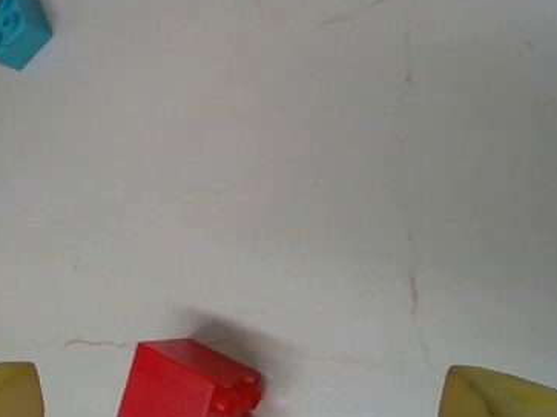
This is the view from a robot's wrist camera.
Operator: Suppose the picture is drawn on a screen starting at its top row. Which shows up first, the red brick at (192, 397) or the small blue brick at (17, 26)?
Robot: the small blue brick
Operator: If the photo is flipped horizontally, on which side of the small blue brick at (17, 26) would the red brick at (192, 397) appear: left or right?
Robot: left
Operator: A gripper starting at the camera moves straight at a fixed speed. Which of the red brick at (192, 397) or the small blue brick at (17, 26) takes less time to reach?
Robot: the red brick
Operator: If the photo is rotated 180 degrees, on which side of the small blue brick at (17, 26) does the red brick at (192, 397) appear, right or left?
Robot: left
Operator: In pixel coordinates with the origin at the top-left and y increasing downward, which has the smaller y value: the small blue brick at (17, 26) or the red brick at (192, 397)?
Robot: the small blue brick
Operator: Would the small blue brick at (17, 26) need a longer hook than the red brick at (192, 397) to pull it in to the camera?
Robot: yes
